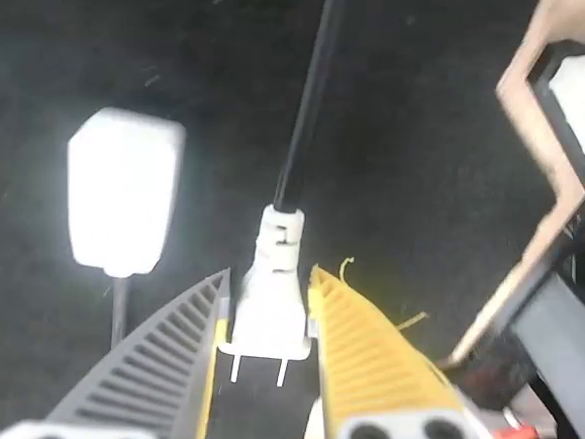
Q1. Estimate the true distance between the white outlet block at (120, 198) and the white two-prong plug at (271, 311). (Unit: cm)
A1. 6.7 cm

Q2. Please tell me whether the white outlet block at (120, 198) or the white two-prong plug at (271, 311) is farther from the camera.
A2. the white outlet block

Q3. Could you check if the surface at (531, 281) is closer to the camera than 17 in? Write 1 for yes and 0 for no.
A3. 1

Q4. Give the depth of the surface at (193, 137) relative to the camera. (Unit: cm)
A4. 17.1 cm

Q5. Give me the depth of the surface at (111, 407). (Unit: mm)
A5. 79 mm

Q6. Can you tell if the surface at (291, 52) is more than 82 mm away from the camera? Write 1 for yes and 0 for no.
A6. 1

